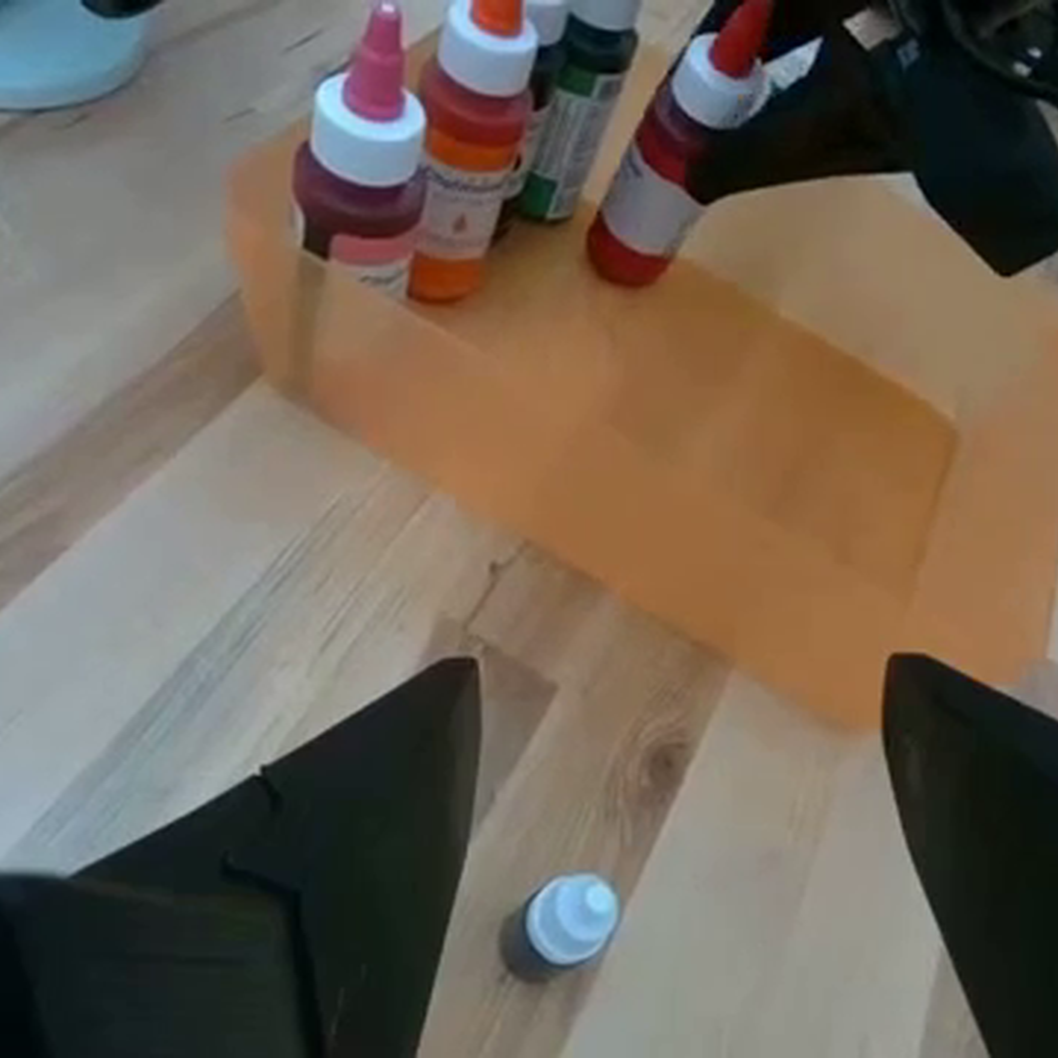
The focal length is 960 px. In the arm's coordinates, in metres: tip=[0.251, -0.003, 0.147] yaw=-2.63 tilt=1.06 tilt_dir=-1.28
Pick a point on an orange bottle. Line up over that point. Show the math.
Orange bottle: at (474, 77)
Spot straight below the gripper: (415, 999)
Gap right in the image: about -0.031 m (measured parallel to the ground, though from here the point appears right of the landing spot)
Gap up in the image: about 0.217 m
Image right, in the arm's axes = (cos(yaw), sin(yaw)) = (cos(-2.63), sin(-2.63)) = (-0.872, -0.490)
Image up, in the arm's axes = (-sin(yaw), cos(yaw)) = (0.490, -0.872)
Move = gap right * image right + gap up * image up = -0.031 * (-0.872, -0.490) + 0.217 * (0.490, -0.872) = (0.133, -0.174) m
New position = tip + move = (0.251, -0.003) + (0.133, -0.174) = (0.384, -0.177) m
Distance to move = sqrt(0.133^2 + (-0.174)^2) = 0.219 m
Lined up to begin with (within 0.02 m)? 0.219 >= 0.02, so no
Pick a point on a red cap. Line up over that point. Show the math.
Red cap: at (736, 69)
Spot straight below the gripper: (415, 999)
Gap right in the image: about 0.048 m
Gap up in the image: about 0.253 m
Image right, in the arm's axes = (cos(yaw), sin(yaw)) = (cos(-2.63), sin(-2.63)) = (-0.872, -0.490)
Image up, in the arm's axes = (-sin(yaw), cos(yaw)) = (0.490, -0.872)
Move = gap right * image right + gap up * image up = 0.048 * (-0.872, -0.490) + 0.253 * (0.490, -0.872) = (0.082, -0.244) m
New position = tip + move = (0.251, -0.003) + (0.082, -0.244) = (0.333, -0.247) m
Distance to move = sqrt(0.082^2 + (-0.244)^2) = 0.257 m
Lined up to begin with (within 0.02 m)? 0.257 >= 0.02, so no
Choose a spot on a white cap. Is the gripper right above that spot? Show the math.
White cap: at (574, 912)
Spot straight below the gripper: (415, 999)
Gap right in the image: about 0.024 m
Gap up in the image: about 0.010 m
Image right, in the arm's axes = (cos(yaw), sin(yaw)) = (cos(-2.63), sin(-2.63)) = (-0.872, -0.490)
Image up, in the arm's axes = (-sin(yaw), cos(yaw)) = (0.490, -0.872)
Move = gap right * image right + gap up * image up = 0.024 * (-0.872, -0.490) + 0.010 * (0.490, -0.872) = (-0.016, -0.020) m
New position = tip + move = (0.251, -0.003) + (-0.016, -0.020) = (0.235, -0.023) m
Distance to move = sqrt((-0.016)^2 + (-0.020)^2) = 0.026 m
Lined up (within 0.02 m)? 0.026 >= 0.02, so no
